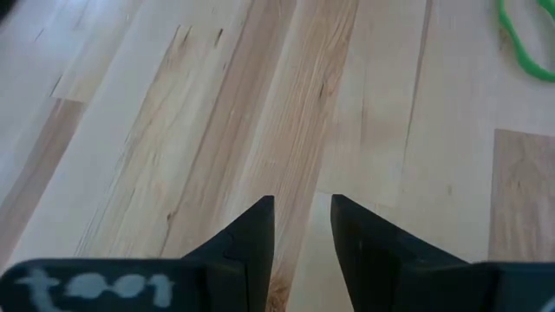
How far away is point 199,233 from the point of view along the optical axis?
0.159m

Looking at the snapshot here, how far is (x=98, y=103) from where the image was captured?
20.3 cm

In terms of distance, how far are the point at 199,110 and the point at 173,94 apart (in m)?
0.025

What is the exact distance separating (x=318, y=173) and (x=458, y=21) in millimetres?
134

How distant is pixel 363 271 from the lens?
2.99 inches

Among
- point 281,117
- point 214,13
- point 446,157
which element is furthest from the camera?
point 214,13

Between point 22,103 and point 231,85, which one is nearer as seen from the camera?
point 231,85

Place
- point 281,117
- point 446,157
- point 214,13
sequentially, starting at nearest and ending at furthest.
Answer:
point 446,157 < point 281,117 < point 214,13

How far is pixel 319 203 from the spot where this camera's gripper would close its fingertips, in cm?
4.6

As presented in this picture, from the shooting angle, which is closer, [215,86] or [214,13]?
[215,86]

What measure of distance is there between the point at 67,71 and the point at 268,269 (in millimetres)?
233

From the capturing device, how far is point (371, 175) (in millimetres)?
154

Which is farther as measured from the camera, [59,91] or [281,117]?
[59,91]

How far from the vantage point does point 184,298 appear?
36 mm

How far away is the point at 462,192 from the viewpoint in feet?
0.472

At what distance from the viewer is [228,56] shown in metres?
0.198

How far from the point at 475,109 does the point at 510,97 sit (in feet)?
0.066

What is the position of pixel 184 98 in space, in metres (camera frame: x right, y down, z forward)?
(-0.065, -0.042, 0.192)

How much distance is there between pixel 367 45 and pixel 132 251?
0.633ft

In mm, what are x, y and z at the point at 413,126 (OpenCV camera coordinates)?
(76, -18, 159)

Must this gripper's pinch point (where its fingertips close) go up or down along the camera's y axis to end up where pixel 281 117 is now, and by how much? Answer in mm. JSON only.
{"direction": "up", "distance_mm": 45}

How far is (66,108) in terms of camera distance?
0.679ft

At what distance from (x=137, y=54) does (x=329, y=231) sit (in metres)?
0.191

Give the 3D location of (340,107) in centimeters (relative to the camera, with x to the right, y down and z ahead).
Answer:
(3.7, -3.1, 17.1)

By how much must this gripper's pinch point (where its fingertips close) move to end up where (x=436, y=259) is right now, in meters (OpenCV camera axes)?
(0.024, 0.003, -0.050)

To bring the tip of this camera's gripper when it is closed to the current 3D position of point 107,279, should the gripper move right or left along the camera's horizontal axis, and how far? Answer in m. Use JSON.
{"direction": "left", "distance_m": 0.032}

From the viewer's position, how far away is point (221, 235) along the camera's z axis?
0.072 meters
